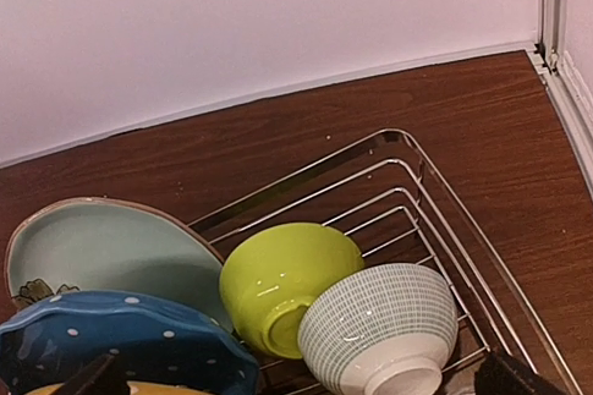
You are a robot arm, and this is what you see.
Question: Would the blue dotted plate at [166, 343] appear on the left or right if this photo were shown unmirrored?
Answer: left

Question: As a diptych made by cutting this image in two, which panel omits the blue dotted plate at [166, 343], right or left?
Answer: right

